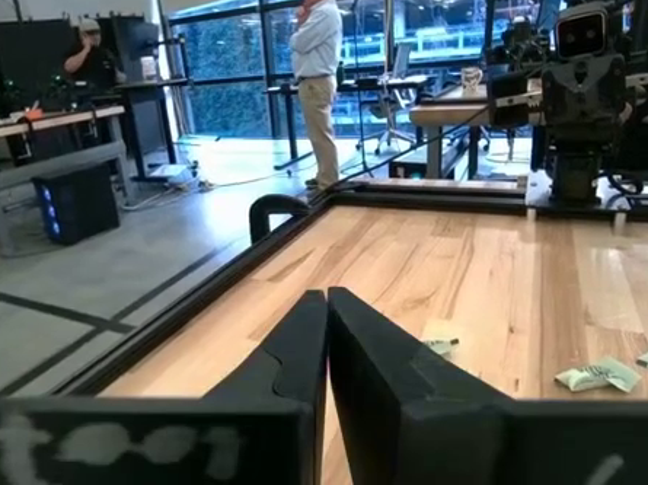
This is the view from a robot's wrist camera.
Operator: What is the up/down distance the TCP must travel in the tool frame to align with the pale green packet at pixel (606, 373)? A rough figure will do.
Robot: 17 cm down
Operator: Determine the left-right offset of the pale green packet at pixel (606, 373) from the fingertips. A rough figure will do.
Robot: 23 cm right
Operator: How much approach distance remains between the fingertips and the pale green packet at pixel (606, 373)? A rough figure will do.
Robot: around 20 cm
